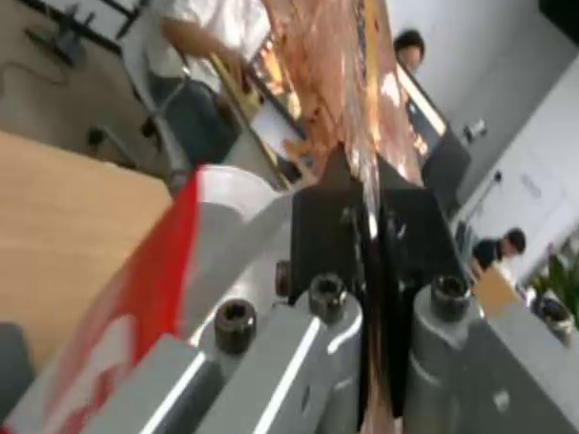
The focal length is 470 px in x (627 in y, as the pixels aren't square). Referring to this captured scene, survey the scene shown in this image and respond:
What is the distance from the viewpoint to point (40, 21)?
2.693 meters

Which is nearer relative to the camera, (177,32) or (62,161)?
(62,161)

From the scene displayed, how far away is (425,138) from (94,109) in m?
1.873

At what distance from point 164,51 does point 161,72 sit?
0.071m

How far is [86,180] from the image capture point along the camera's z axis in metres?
0.740

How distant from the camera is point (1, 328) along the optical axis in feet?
1.602

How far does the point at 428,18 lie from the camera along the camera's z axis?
4263 mm

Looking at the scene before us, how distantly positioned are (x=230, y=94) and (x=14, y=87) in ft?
4.106

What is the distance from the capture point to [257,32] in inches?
81.96

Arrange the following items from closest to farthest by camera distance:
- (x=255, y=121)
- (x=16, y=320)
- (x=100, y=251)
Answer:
1. (x=16, y=320)
2. (x=100, y=251)
3. (x=255, y=121)

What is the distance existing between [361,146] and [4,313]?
1.642 ft

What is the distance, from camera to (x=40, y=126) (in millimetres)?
2178

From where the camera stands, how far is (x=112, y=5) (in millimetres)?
2941

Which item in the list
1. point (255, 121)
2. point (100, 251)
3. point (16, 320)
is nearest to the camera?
point (16, 320)

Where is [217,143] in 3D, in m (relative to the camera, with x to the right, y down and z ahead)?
(-0.279, -0.220, 1.842)

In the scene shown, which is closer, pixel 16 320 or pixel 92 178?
pixel 16 320

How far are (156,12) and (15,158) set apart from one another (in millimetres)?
1370

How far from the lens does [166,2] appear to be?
1.870 m

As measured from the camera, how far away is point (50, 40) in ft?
8.541

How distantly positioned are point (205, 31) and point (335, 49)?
6.092 ft

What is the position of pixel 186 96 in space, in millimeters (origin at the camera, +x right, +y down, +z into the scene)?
(-418, -371, 1906)

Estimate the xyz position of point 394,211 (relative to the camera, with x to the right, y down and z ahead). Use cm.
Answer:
(2.7, -0.1, 11.7)
